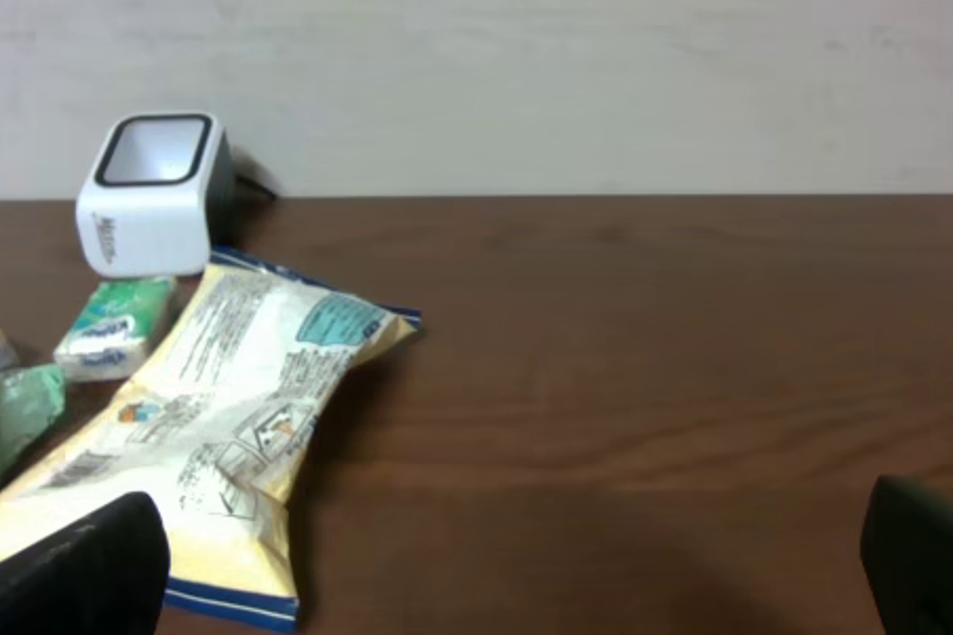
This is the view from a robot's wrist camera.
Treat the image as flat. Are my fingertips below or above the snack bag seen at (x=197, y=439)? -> below
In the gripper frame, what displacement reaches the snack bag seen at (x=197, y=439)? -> left by 129 millimeters, then down by 101 millimeters, then forward by 164 millimeters
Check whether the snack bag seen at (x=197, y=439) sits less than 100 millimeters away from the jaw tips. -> no
